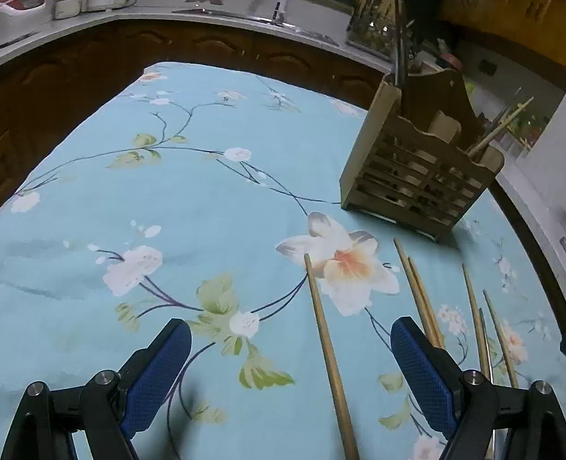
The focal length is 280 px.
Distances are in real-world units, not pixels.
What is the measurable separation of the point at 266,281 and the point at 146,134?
0.231 m

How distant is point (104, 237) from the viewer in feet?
0.607

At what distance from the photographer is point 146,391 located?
0.070 metres

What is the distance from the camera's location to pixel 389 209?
0.289 metres

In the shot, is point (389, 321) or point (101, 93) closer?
point (389, 321)

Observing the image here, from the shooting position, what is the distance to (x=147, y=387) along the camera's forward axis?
0.232ft

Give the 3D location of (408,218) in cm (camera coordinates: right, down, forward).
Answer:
(14.2, -1.5, 29.4)

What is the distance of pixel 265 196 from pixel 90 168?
0.605 feet

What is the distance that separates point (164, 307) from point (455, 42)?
2.270m

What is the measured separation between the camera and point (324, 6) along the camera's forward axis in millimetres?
1259

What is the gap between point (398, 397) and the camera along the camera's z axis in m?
0.164

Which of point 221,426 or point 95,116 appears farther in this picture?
point 95,116

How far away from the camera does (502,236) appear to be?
396 millimetres

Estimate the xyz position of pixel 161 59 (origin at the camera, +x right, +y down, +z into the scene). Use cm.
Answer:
(-57.4, -81.3, 105.6)

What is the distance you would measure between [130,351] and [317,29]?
180.2cm

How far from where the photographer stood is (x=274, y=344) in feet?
0.565

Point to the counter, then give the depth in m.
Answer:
(76, 228), 0.180 m

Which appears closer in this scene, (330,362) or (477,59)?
(330,362)
